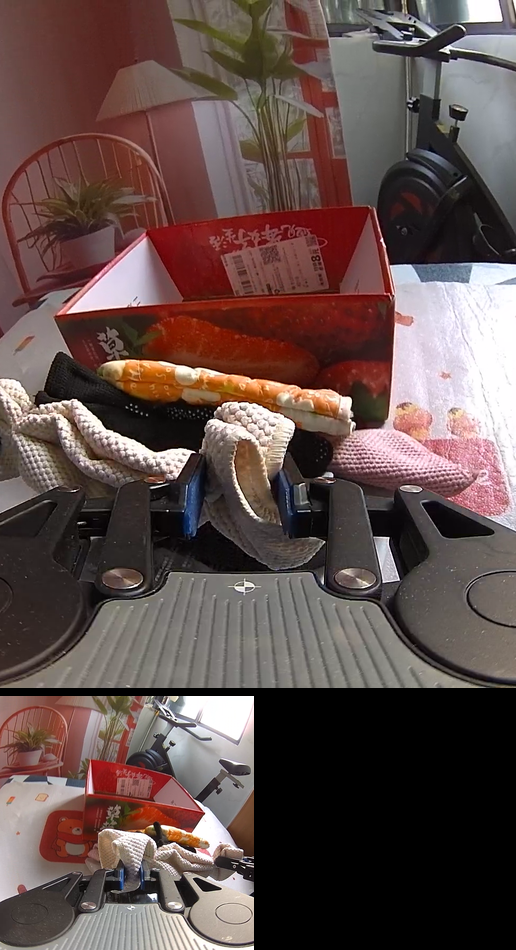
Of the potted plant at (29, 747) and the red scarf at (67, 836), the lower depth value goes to the red scarf.
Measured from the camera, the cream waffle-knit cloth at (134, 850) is 132 millimetres away.
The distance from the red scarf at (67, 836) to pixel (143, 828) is 187 millimetres.
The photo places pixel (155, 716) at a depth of 1266 millimetres.
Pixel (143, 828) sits 347 millimetres from the camera.
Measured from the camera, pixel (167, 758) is 1097 millimetres away.
